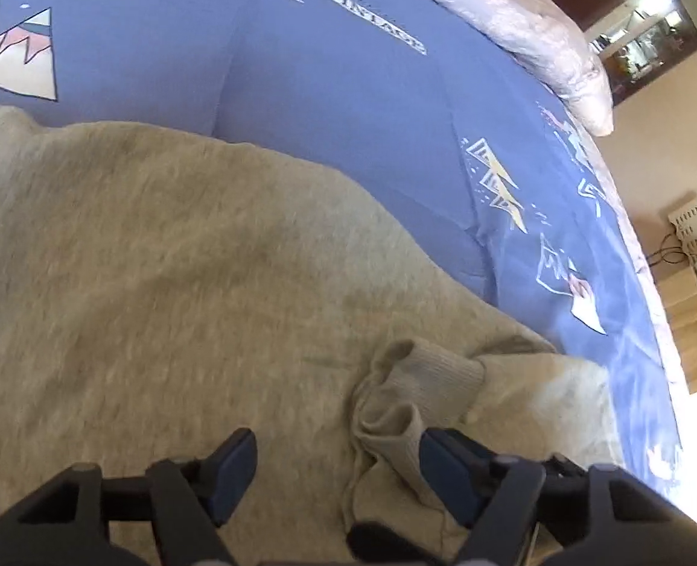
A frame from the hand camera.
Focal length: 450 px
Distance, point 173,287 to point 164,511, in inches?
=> 4.3
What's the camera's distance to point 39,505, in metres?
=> 0.065
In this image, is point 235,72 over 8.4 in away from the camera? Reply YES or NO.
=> YES.
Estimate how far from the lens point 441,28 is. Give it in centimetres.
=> 63.7
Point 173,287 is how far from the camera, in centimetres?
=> 16.4
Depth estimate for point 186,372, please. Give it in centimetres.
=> 15.7
